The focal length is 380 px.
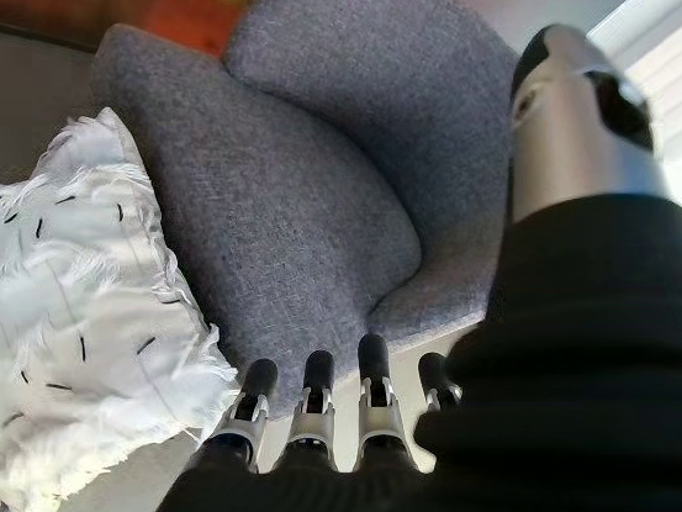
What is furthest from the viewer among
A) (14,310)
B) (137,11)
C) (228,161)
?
(137,11)

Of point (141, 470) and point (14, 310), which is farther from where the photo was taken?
point (141, 470)

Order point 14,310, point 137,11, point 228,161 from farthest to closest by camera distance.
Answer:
1. point 137,11
2. point 228,161
3. point 14,310

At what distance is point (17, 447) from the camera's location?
42.9cm

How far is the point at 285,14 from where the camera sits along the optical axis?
702mm

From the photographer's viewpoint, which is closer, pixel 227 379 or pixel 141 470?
pixel 227 379

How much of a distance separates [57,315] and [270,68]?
0.578 m

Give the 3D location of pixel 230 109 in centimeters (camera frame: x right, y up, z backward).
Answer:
(-18.5, 24.4, -64.5)

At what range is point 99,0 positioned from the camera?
106.0 cm

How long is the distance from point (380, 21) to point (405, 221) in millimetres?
417

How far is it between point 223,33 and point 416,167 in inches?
35.08

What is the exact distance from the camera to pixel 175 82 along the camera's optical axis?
1.964ft

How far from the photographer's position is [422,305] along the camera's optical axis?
1.811 feet

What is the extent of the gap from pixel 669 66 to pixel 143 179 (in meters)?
1.683

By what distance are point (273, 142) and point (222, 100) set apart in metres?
0.103

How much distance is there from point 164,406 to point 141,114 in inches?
15.71

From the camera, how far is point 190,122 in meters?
0.566

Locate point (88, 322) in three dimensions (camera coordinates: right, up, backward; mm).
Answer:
(-269, -71, -406)

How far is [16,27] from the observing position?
990 mm

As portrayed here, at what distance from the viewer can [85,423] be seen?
0.401 meters

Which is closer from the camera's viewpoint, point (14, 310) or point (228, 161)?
point (14, 310)

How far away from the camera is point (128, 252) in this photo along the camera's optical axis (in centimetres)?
44.8

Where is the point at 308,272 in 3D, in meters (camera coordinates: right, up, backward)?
(-0.048, -0.023, -0.557)
